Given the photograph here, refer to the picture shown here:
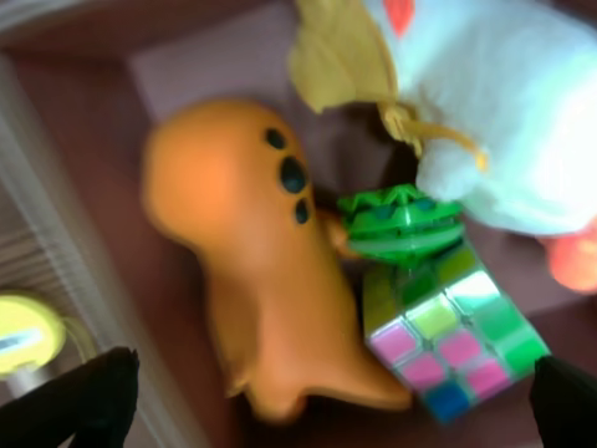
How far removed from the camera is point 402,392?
17.0cm

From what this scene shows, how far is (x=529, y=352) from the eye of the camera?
156 millimetres

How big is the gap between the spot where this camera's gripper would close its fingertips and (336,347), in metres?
0.076

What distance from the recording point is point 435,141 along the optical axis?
137 mm

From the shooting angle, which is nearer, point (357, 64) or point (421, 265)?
point (357, 64)

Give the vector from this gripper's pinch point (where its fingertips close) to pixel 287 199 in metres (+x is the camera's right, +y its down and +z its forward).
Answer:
(-0.012, -0.043, 0.053)

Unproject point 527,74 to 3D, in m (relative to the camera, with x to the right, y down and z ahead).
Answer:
(0.070, -0.046, 0.116)

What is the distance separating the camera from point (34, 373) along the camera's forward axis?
0.815 feet

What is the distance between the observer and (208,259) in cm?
15.7

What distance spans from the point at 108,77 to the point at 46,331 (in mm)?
152

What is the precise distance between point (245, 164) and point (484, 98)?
82 mm

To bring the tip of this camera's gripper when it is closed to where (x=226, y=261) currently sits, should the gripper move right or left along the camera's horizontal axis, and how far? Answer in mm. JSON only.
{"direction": "left", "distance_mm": 34}

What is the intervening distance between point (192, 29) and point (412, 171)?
120mm

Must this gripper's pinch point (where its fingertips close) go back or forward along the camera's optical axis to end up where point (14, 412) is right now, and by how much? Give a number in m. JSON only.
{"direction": "back", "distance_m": 0.027}

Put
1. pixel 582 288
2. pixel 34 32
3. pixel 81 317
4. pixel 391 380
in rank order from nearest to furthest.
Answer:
1. pixel 34 32
2. pixel 582 288
3. pixel 391 380
4. pixel 81 317

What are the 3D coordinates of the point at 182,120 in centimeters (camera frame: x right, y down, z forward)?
(-4.1, -3.7, 14.9)

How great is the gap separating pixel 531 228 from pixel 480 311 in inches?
1.51

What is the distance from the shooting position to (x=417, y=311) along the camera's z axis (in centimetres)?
15.7

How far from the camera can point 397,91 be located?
0.136 m

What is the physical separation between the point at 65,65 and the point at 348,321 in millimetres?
143

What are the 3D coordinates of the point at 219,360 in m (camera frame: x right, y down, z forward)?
(-0.033, 0.058, 0.175)

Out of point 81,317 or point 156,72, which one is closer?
point 156,72

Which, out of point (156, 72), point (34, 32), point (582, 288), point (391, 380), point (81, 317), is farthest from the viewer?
point (81, 317)

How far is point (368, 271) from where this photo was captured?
0.189 meters

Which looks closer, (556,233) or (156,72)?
(556,233)

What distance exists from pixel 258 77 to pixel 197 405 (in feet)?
0.467

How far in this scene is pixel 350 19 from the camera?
12.9cm
